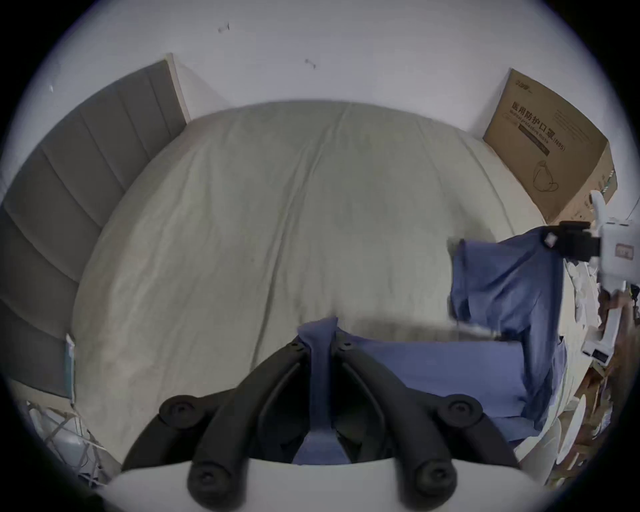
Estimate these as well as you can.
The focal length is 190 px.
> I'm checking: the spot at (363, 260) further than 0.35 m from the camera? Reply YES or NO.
NO.
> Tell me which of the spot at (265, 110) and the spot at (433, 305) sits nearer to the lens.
The spot at (433, 305).
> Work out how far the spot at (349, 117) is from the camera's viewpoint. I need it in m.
0.504 m.
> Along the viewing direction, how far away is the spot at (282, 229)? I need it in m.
0.270 m.
